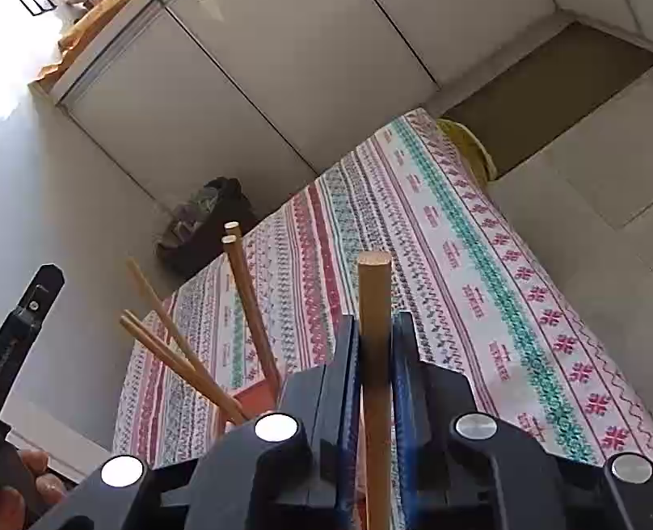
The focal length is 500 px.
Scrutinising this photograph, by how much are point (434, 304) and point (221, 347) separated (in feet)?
1.056

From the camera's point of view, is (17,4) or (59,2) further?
(59,2)

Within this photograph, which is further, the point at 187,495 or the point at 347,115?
the point at 347,115

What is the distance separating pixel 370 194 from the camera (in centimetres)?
63.8

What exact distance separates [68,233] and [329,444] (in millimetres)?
1066

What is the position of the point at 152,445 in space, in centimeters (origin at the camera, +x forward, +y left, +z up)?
(60.5, 23.3, -24.2)

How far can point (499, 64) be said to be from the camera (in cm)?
119.8

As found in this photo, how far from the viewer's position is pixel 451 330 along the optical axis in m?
0.412

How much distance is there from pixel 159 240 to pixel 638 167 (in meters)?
1.129

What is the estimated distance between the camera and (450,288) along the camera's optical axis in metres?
0.443

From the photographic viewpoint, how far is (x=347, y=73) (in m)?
1.186

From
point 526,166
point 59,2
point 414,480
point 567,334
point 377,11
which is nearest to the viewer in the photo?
point 414,480

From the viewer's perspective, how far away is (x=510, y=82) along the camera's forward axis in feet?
3.887

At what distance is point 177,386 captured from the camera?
65.8 centimetres

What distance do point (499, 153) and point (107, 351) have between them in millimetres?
921

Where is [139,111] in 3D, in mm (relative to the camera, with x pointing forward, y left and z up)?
(1198, 497, 386)

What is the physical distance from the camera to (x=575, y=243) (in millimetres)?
752
